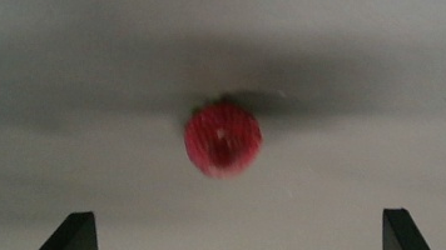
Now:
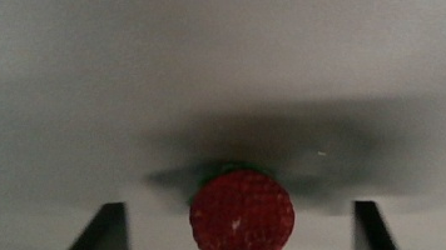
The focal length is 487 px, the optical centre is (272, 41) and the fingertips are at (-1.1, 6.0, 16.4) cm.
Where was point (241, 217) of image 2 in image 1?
[224, 130]
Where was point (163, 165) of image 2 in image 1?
[157, 100]
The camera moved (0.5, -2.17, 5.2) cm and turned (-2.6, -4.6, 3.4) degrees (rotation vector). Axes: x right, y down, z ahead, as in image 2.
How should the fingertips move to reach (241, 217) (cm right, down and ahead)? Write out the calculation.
In image 1: (224, 130)
Lens distortion: small
Corrected for the turn = (224, 130) rotated by (2.6, 4.6, -3.4) degrees = (268, 109)
Disparity in y = 109 - 217 = -108 px
Pixels from centre = 109 - 41 = 68 px
Depth = (focal length * move down - pixels from centre * move ahead) / disparity = (487 * (-2.17) - 68 * 5.2) / (-108) = (-1056.79 - 353.6) / (-108) = -1410.39 / (-108) = 13.1 cm
Right of the camera = (x - centre x) * depth / focal length = (241 - 272) * 13.1 / 487 = -0.8 cm
Down from the camera = (y - centre y) * depth / focal length = (217 - 41) * 13.1 / 487 = 4.7 cm
From the fingertips = (right, down, depth) - fingertips = (-0.8, 4.7, 13.1) - (-1.1, 6.0, 16.4) = (0.3, -1.3, -3.3) cm
Between the fingers? maybe
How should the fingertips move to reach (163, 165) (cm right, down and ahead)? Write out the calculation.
In image 1: (157, 100)
Lens distortion: small
Corrected for the turn = (157, 100) rotated by (2.6, 4.6, -3.4) degrees = (201, 82)
Disparity in y = 82 - 165 = -83 px
Pixels from centre = 82 - 41 = 41 px
Depth = (focal length * move down - pixels from centre * move ahead) / disparity = (487 * (-2.17) - 41 * 5.2) / (-83) = (-1056.79 - 213.2) / (-83) = -1269.99 / (-83) = 15.3 cm
Right of the camera = (x - centre x) * depth / focal length = (163 - 272) * 15.3 / 487 = -3.4 cm
Down from the camera = (y - centre y) * depth / focal length = (165 - 41) * 15.3 / 487 = 3.9 cm
From the fingertips = (right, down, depth) - fingertips = (-3.4, 3.9, 15.3) - (-1.1, 6.0, 16.4) = (-2.3, -2.1, -1.1) cm
Between the fingers? no
